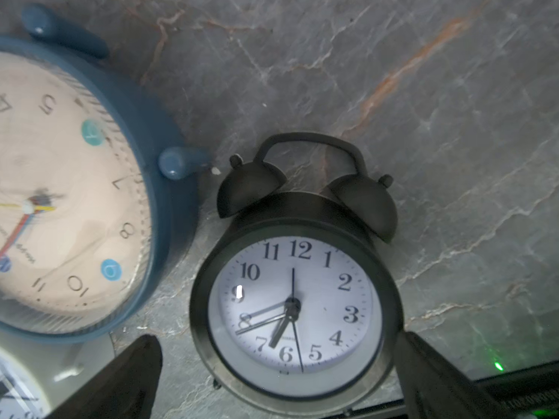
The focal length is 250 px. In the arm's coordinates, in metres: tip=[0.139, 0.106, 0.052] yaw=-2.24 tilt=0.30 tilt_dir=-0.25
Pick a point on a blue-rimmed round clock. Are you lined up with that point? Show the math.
Blue-rimmed round clock: at (61, 196)
Spot straight below the gripper: (283, 324)
Error right in the picture ≈ -0.099 m
Error up in the picture ≈ 0.049 m
Picture right, in the arm's axes = (cos(yaw), sin(yaw)) = (cos(-2.24), sin(-2.24)) = (-0.620, -0.784)
Picture up, in the arm's axes = (-sin(yaw), cos(yaw)) = (0.784, -0.620)
Move = error right × picture right + error up × picture up = -0.099 × (-0.620, -0.784) + 0.049 × (0.784, -0.620) = (0.100, 0.047) m
Target = tip + move = (0.139, 0.106) + (0.100, 0.047) = (0.239, 0.153) m
Length of the move = √(0.100² + 0.047²) = 0.110 m
Lined up (within 0.02 m)? 0.110 ≥ 0.02, so no
